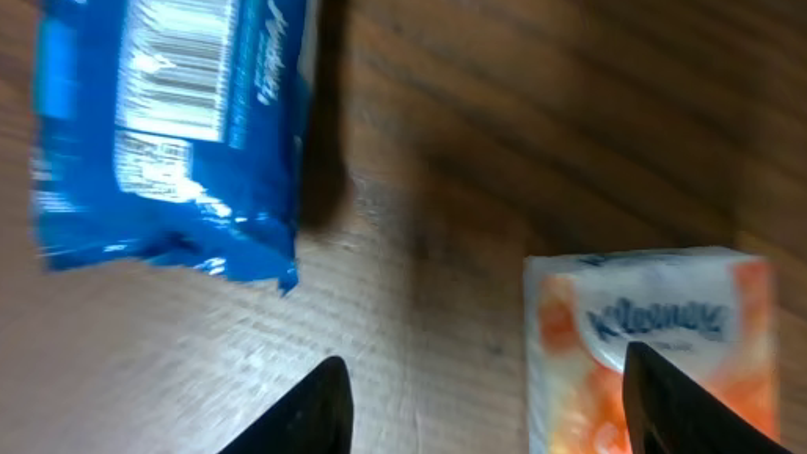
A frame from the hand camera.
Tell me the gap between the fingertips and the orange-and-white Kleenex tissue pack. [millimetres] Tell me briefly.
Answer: About 53 millimetres.
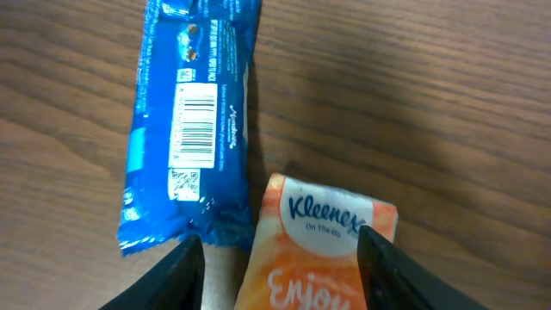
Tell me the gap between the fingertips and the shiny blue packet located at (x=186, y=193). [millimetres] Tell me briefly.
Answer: About 39 millimetres.
